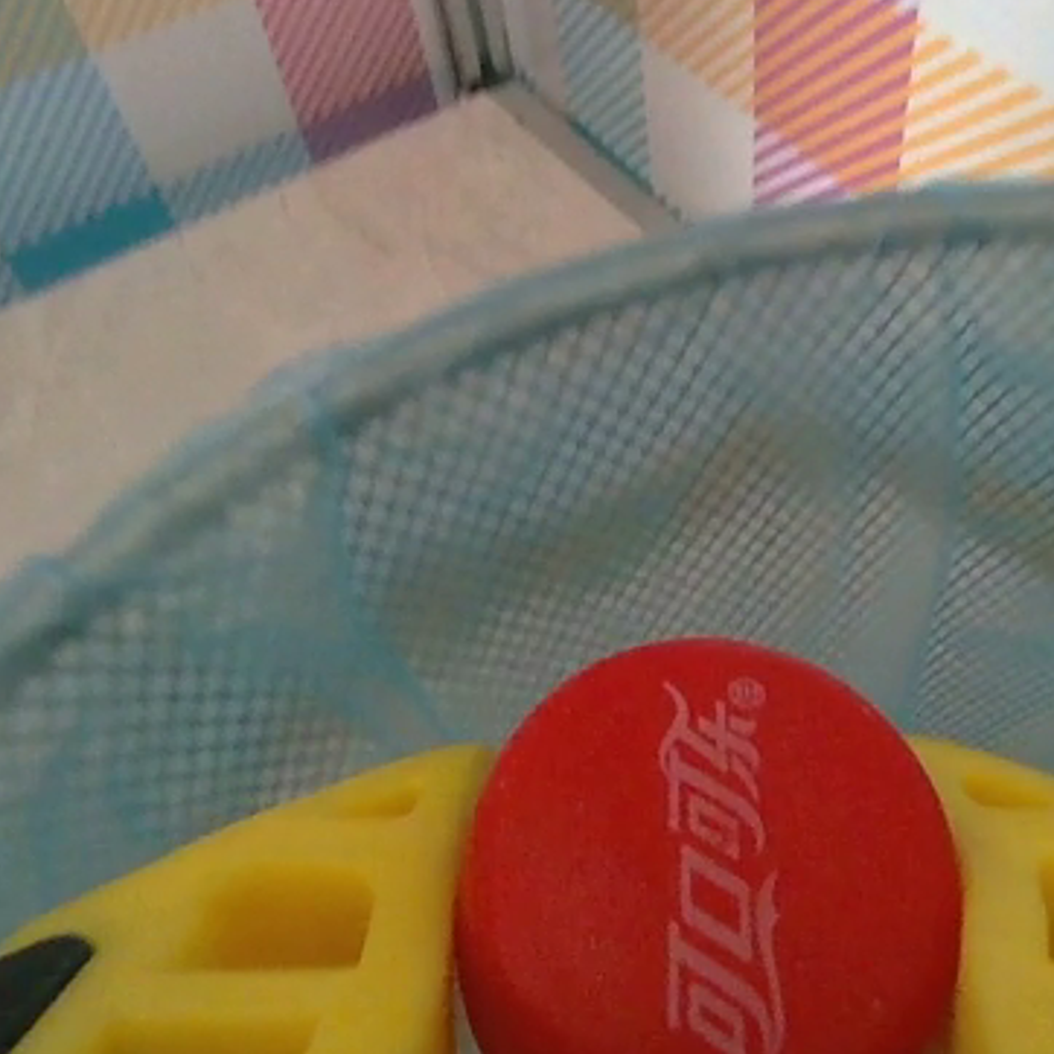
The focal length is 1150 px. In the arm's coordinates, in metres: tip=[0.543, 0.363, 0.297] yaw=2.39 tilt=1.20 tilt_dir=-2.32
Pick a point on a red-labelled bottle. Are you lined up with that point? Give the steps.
Red-labelled bottle: at (708, 872)
Where the gripper would land if lowered vertically: (691, 814)
Offset right in the image ≈ 0.001 m
Offset up in the image ≈ -0.013 m
Image right, in the arm's axes = (cos(yaw), sin(yaw)) = (cos(2.39), sin(2.39)) = (-0.731, 0.683)
Image up, in the arm's axes = (-sin(yaw), cos(yaw)) = (-0.683, -0.731)
Move = offset right * image right + offset up * image up = 0.001 * (-0.731, 0.683) + (-0.013) * (-0.683, -0.731) = (0.008, 0.010) m
Goal = tip + move = (0.543, 0.363) + (0.008, 0.010) = (0.551, 0.373) m
Distance to move = sqrt(0.008^2 + 0.010^2) = 0.013 m
Lined up (within 0.02 m)? 0.013 < 0.02, so yes
